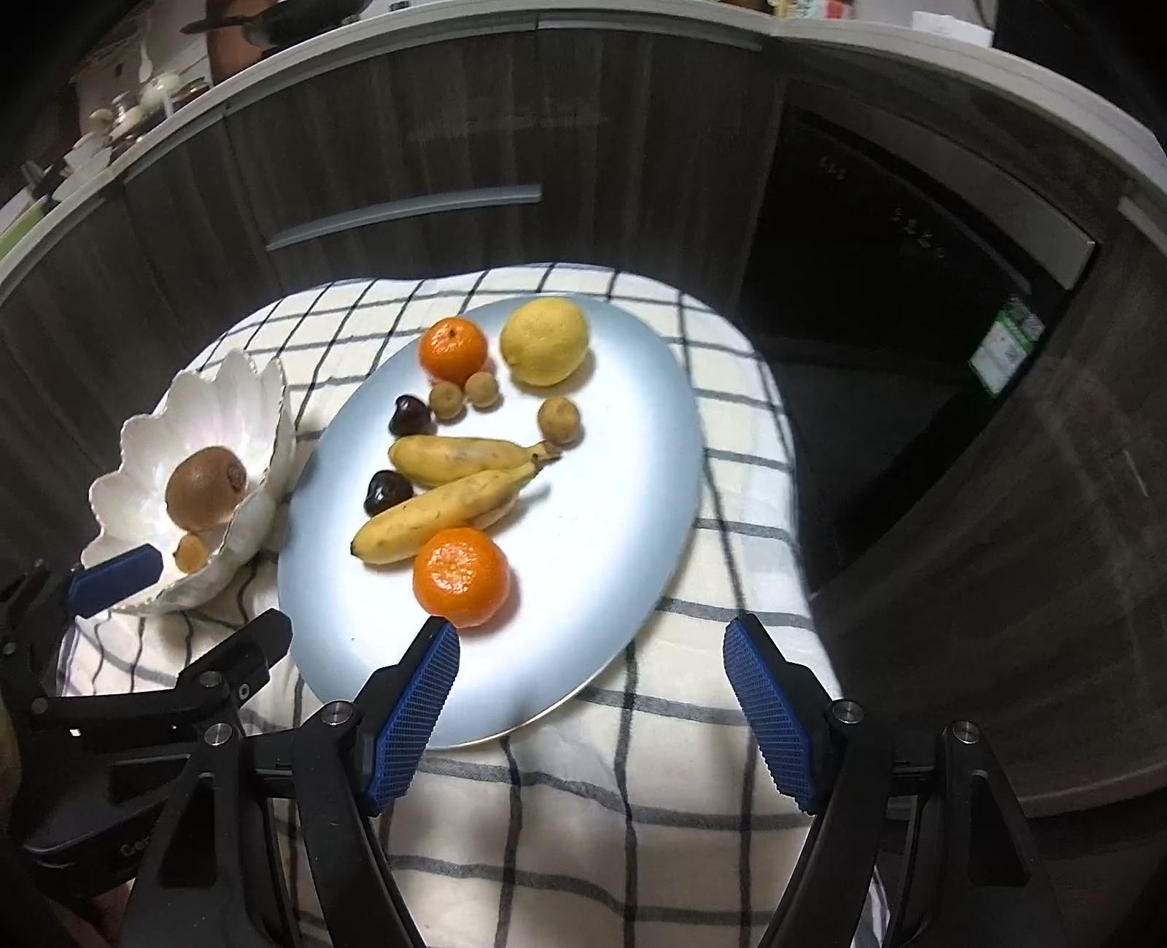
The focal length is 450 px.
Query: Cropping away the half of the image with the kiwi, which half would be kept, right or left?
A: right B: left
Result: A
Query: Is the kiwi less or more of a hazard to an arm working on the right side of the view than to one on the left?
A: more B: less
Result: B
